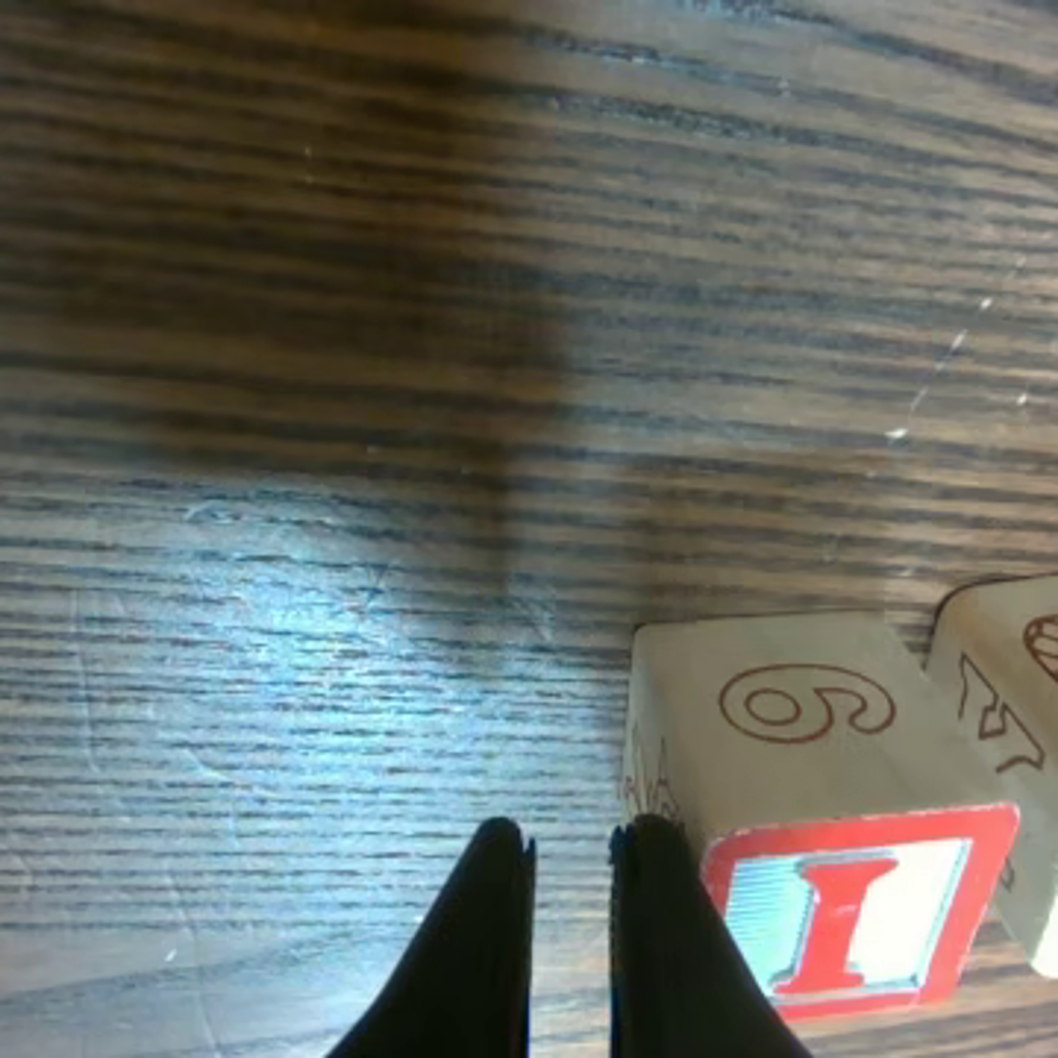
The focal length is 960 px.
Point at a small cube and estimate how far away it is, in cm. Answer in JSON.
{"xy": [833, 797], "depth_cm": 8.6}
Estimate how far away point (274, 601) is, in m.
0.10
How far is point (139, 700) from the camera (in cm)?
10.3
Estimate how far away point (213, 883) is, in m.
0.12
